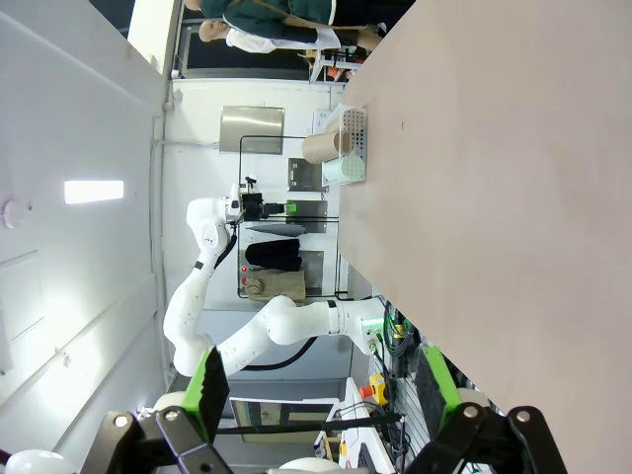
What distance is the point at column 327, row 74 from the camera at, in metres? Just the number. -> 3.319
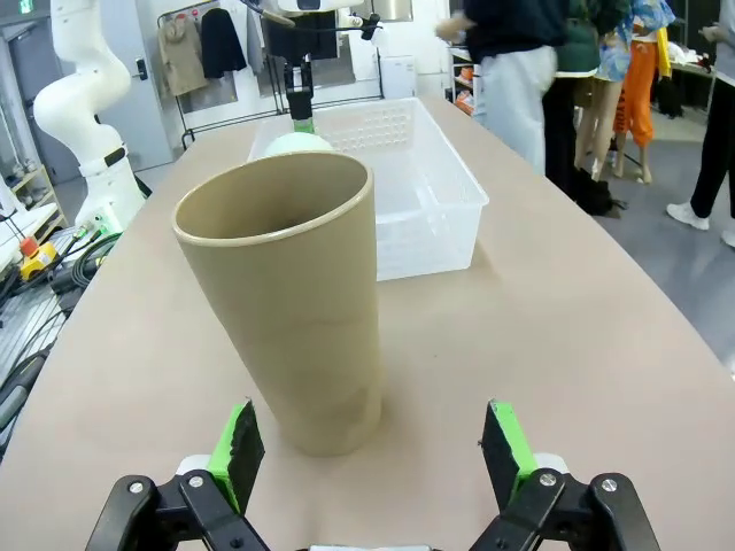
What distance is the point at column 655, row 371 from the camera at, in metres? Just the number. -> 0.253
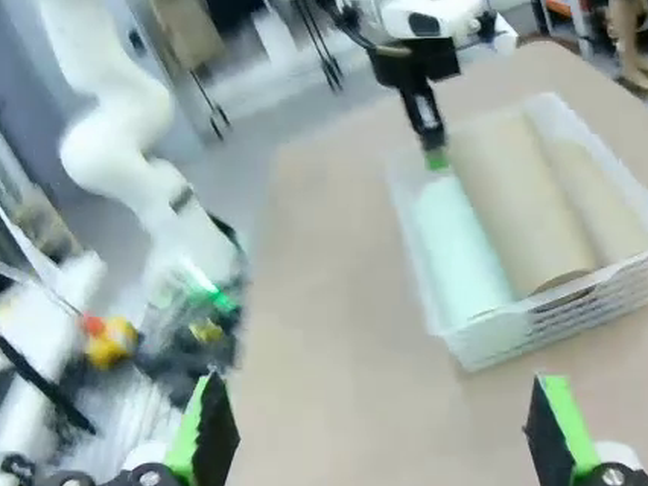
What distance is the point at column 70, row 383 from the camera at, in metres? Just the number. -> 0.970
